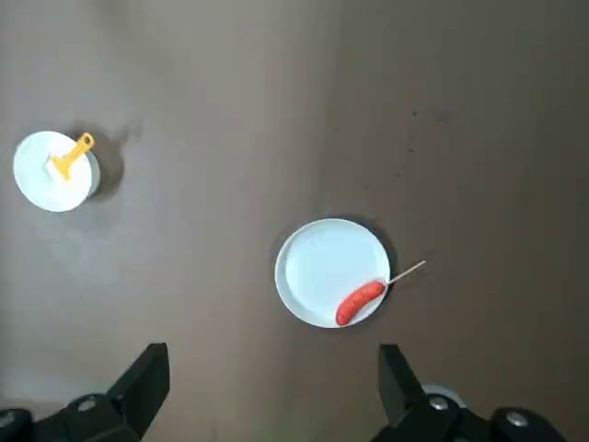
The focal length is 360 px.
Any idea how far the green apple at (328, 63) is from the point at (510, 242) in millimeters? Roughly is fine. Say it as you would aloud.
Not in the image
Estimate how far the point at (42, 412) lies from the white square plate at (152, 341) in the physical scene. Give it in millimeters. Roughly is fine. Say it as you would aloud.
Not in view
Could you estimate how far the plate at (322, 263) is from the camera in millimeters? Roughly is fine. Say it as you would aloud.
Five hundred seventy-eight millimetres
